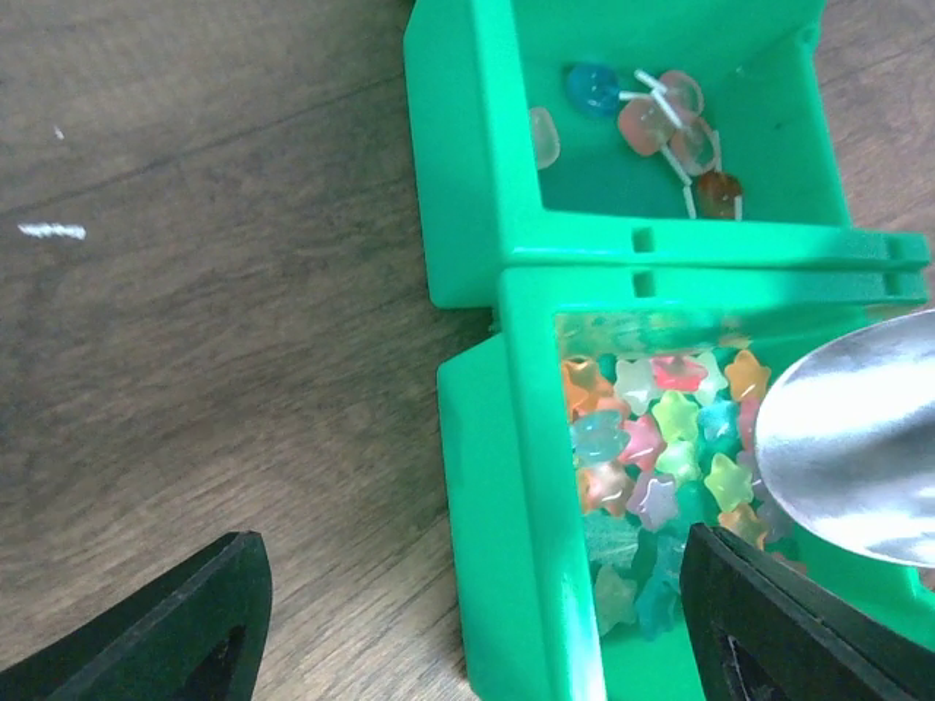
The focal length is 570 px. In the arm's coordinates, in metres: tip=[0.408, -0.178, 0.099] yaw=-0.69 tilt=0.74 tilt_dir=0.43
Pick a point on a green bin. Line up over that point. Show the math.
Green bin: at (526, 482)
Going straight down, the gripper lands at: (371, 527)
Offset right in the picture ≈ 0.014 m
Offset up in the picture ≈ 0.013 m
Picture right, in the arm's axes = (cos(yaw), sin(yaw)) = (cos(-0.69), sin(-0.69)) = (0.771, -0.637)
Picture up, in the arm's axes = (-sin(yaw), cos(yaw)) = (0.637, 0.771)
Move = offset right × picture right + offset up × picture up = 0.014 × (0.771, -0.637) + 0.013 × (0.637, 0.771) = (0.019, 0.001) m
Target = tip + move = (0.408, -0.178) + (0.019, 0.001) = (0.427, -0.177) m
Length of the move = √(0.019² + 0.001²) = 0.019 m
Lined up before moving (within 0.02 m)? 0.019 < 0.02, so yes
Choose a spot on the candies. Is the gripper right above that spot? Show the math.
Candies: at (658, 438)
Going straight down, the gripper lands at: (371, 527)
Offset right in the picture ≈ 0.104 m
Offset up in the picture ≈ 0.028 m
Picture right, in the arm's axes = (cos(yaw), sin(yaw)) = (cos(-0.69), sin(-0.69)) = (0.771, -0.637)
Picture up, in the arm's axes = (-sin(yaw), cos(yaw)) = (0.637, 0.771)
Move = offset right × picture right + offset up × picture up = 0.104 × (0.771, -0.637) + 0.028 × (0.637, 0.771) = (0.098, -0.045) m
Target = tip + move = (0.408, -0.178) + (0.098, -0.045) = (0.506, -0.223) m
Length of the move = √(0.098² + (-0.045)²) = 0.108 m
Lined up (within 0.02 m)? 0.108 ≥ 0.02, so no
